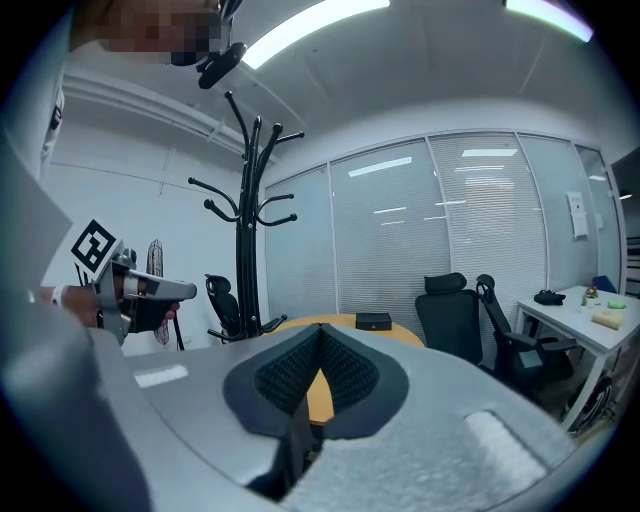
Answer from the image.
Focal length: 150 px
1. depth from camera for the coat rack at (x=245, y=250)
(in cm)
36.3
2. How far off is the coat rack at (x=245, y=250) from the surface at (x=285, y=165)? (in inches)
79.6
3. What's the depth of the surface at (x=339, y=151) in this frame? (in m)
1.543
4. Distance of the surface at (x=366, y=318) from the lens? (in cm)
96.2
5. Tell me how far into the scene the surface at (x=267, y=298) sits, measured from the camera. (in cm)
202.8
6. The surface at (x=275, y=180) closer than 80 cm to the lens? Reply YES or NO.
NO.
